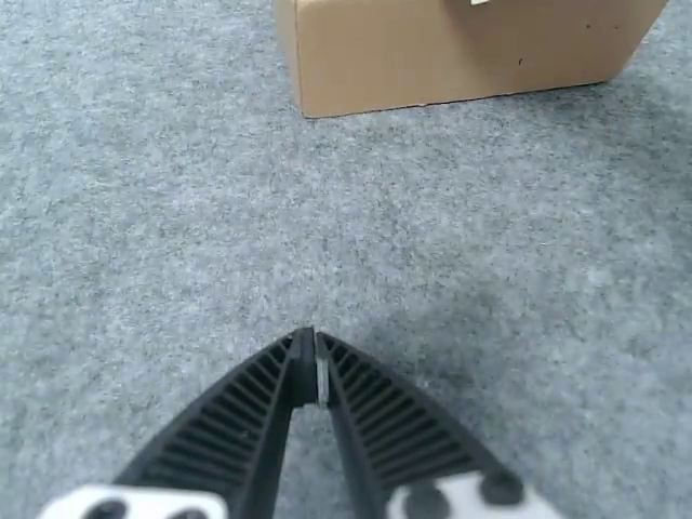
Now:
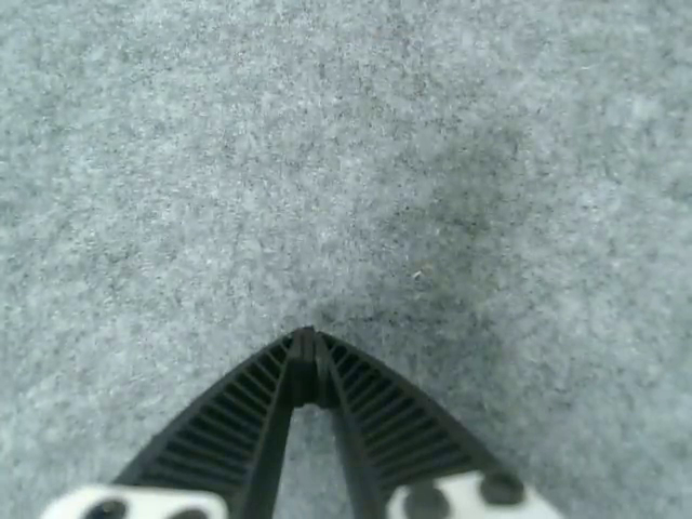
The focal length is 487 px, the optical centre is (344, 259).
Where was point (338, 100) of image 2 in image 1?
[339, 268]
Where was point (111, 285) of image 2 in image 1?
[131, 436]
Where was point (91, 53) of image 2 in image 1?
[133, 230]
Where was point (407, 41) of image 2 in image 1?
[395, 222]
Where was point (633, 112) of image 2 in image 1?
[588, 280]
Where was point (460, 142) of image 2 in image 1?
[442, 304]
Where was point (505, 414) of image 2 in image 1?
out of view
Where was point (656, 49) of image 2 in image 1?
[602, 227]
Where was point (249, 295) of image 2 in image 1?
hidden
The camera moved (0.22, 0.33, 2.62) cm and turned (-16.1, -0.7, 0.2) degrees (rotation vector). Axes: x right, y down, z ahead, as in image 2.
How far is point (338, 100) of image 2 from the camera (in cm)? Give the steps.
In image 1: (339, 268)
Lens distortion: small
Without the rotation = (339, 268) rotated by (16.1, 0.7, -0.2) degrees = (345, 128)
Parallax in y = 128 - 100 = 28 px
Pixels from centre = 128 - 259 = -131 px
Depth = (focal length · move down - pixels from centre · move ahead) / parallax = (487 · 0.33 - (-131) · 2.62) / 28 = (160.71 - (-343.22)) / 28 = 503.93 / 28 = 18.0 cm
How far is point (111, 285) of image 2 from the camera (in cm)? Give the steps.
In image 1: (131, 436)
Lens distortion: small
Without the rotation = (131, 436) rotated by (16.1, 0.7, -0.2) degrees = (151, 292)
Parallax in x = 151 - 111 = 40 px
Pixels from centre = 151 - 344 = -193 px
Depth = (focal length · move right - pixels from centre · move ahead) / parallax = (487 · 0.22 - (-193) · 2.62) / 40 = (107.14 - (-505.66)) / 40 = 612.8 / 40 = 15.3 cm
